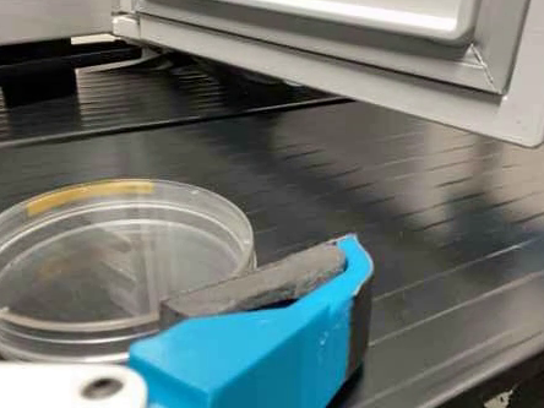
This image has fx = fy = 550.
Question: Identify the one closer to the camera: pixel (270, 154) or pixel (309, 96).
Answer: Pixel (270, 154).

Question: How far away does pixel (41, 289) sit from the point where this was shot?
Answer: 19.2 centimetres.

Question: Does pixel (326, 103) lie farther from the camera than pixel (143, 305)?
Answer: Yes.

